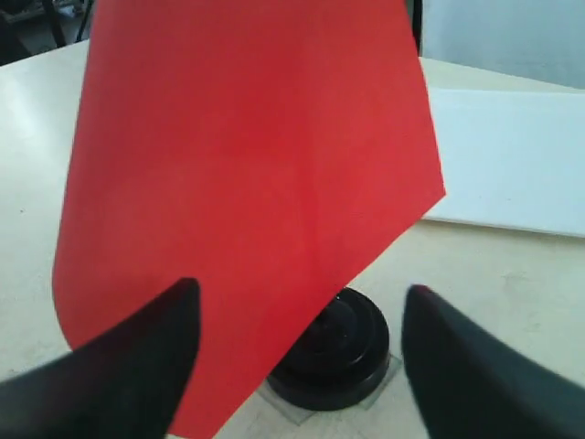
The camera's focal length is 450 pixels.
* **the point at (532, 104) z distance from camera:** 388 mm
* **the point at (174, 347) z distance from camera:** 87 mm
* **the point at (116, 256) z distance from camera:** 136 mm
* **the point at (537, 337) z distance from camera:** 220 mm
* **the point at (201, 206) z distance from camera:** 142 mm
